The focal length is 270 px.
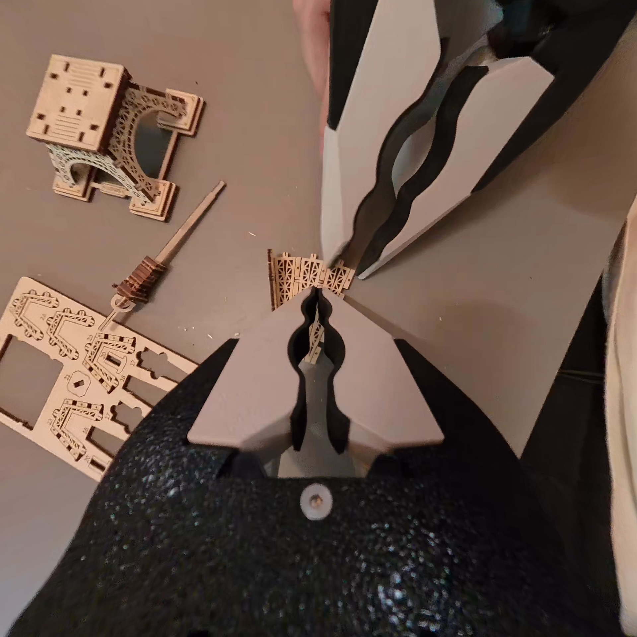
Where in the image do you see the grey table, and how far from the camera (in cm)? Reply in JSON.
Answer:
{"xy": [241, 86], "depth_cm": 17.3}

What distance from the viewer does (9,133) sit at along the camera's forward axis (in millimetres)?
190

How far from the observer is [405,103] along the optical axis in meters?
0.093

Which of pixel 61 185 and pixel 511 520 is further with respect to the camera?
pixel 61 185

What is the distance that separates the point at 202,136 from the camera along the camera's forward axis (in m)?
0.174

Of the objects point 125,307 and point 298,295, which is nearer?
point 298,295

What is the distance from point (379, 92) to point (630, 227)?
173 millimetres

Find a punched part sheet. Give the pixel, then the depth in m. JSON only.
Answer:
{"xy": [69, 362], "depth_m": 0.171}

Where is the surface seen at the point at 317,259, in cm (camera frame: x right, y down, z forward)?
(0.0, -3.5, 15.9)

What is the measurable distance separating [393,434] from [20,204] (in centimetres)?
27.7

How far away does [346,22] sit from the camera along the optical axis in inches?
3.13

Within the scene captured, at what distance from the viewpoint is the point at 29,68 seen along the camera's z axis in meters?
0.191

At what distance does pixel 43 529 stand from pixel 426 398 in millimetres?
248

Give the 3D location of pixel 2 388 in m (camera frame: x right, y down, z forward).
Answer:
(-0.210, 0.046, 0.178)

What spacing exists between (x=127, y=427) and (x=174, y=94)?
21.2 centimetres

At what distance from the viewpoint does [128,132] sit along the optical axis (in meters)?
0.150

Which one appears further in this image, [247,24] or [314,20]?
[247,24]

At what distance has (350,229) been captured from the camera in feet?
0.404

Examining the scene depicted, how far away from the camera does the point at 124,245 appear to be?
175 millimetres
